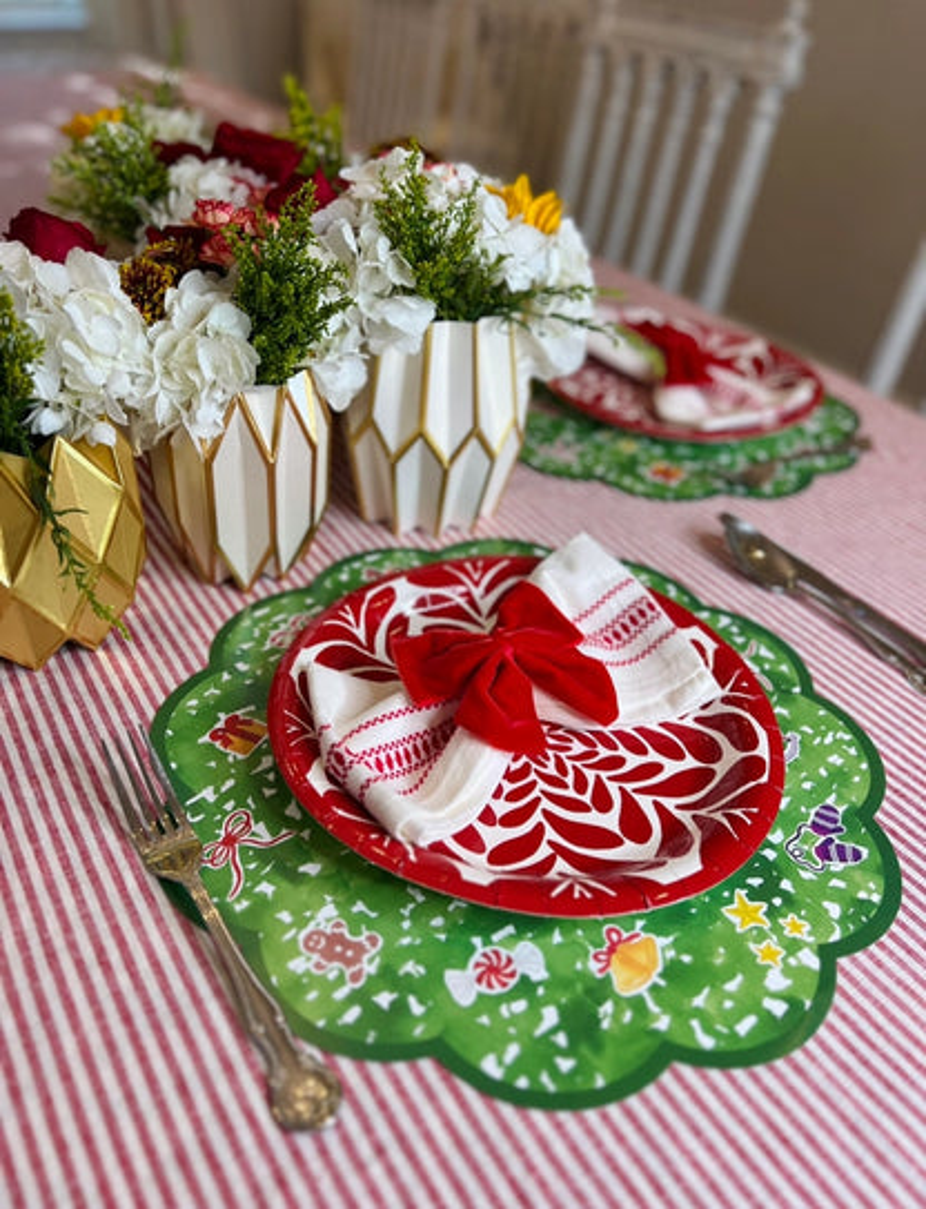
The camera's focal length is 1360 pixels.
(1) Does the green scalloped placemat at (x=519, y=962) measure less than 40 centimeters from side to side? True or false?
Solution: True
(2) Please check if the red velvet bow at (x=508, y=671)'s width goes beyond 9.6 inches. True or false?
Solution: False
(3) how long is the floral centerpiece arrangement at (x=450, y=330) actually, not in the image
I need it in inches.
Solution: 9 inches
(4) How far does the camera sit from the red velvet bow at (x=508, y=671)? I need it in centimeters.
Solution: 70 centimeters
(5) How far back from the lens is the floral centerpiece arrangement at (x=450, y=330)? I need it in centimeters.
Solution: 81 centimeters
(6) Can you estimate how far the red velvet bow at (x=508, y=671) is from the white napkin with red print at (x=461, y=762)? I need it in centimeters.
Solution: 6 centimeters
